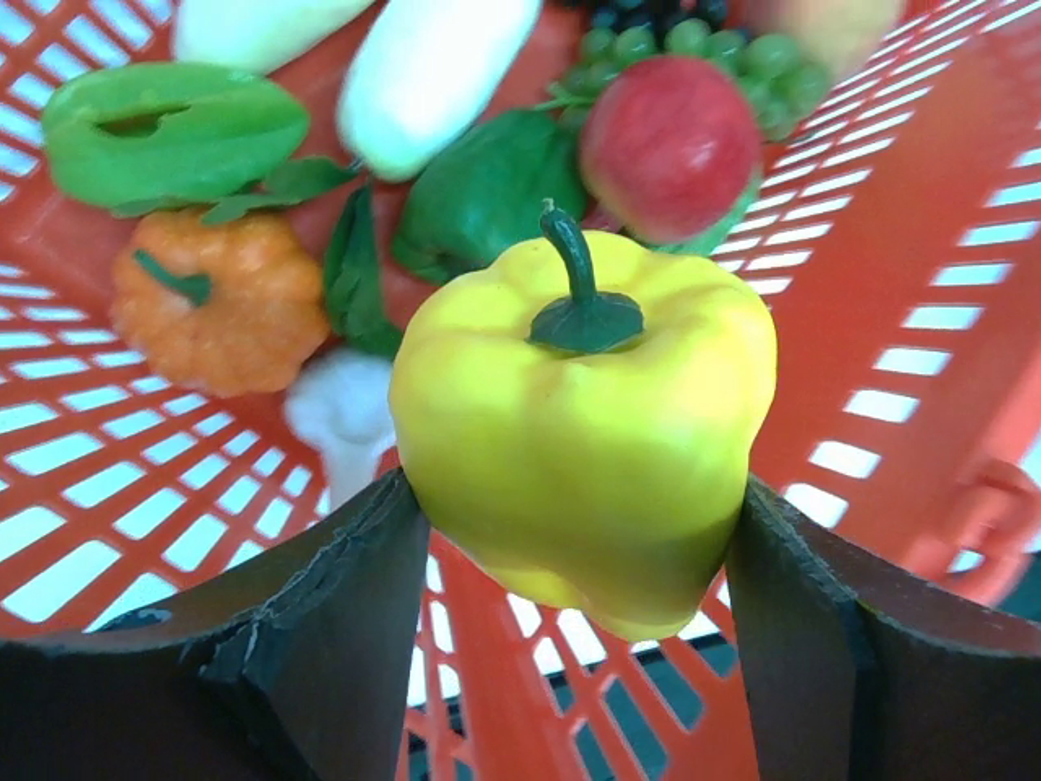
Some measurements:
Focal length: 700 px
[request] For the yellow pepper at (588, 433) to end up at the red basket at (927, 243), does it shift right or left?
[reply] Right
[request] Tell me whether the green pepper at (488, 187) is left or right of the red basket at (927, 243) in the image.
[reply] Left
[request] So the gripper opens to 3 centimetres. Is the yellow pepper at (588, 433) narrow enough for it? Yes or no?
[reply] No
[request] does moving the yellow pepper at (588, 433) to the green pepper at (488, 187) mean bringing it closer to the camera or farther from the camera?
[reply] Farther
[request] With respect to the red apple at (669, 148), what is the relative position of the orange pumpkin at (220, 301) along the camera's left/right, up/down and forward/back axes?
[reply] Left: 17.7 centimetres, then down: 6.4 centimetres, then back: 1.2 centimetres
